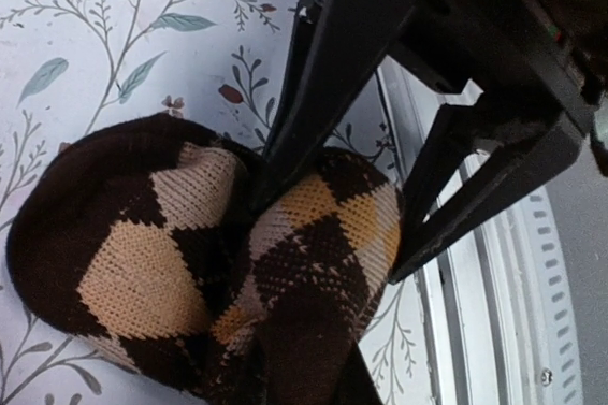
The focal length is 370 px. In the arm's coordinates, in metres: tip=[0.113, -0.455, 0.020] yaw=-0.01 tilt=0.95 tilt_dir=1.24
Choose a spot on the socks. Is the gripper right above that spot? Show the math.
Socks: at (168, 270)
Going straight down, the gripper lands at: (276, 337)
Gap right in the image ≈ -0.038 m
Gap up in the image ≈ 0.018 m
Image right, in the arm's axes = (cos(yaw), sin(yaw)) = (cos(-0.01), sin(-0.01)) = (1.000, -0.010)
Image up, in the arm's axes = (-sin(yaw), cos(yaw)) = (0.010, 1.000)
Move = gap right × image right + gap up × image up = -0.038 × (1.000, -0.010) + 0.018 × (0.010, 1.000) = (-0.038, 0.018) m
New position = tip + move = (0.113, -0.455) + (-0.038, 0.018) = (0.075, -0.437) m
Length of the move = √((-0.038)² + 0.018²) = 0.042 m
Lined up (within 0.02 m)? 0.042 ≥ 0.02, so no
